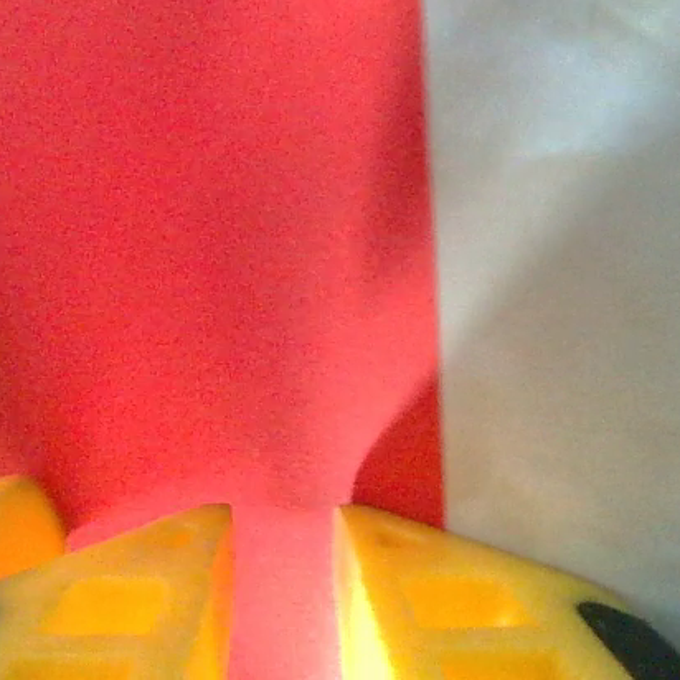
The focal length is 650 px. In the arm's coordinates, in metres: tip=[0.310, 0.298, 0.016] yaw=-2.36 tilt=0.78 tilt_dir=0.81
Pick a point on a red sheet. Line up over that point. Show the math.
Red sheet: pixel (129, 109)
Spot straight below the gripper: (300, 524)
Error right in the picture ≈ -0.033 m
Error up in the picture ≈ 0.056 m
Picture right, in the arm's axes = (cos(yaw), sin(yaw)) = (cos(-2.36), sin(-2.36)) = (-0.710, -0.704)
Picture up, in the arm's axes = (-sin(yaw), cos(yaw)) = (0.704, -0.710)
Move = error right * picture right + error up * picture up = -0.033 * (-0.710, -0.704) + 0.056 * (0.704, -0.710) = (0.063, -0.017) m
Goal = tip + move = (0.310, 0.298) + (0.063, -0.017) = (0.373, 0.281) m
Length of the move = sqrt(0.063^2 + (-0.017)^2) = 0.065 m
Lined up to begin with (within 0.02 m)? 0.065 >= 0.02, so no
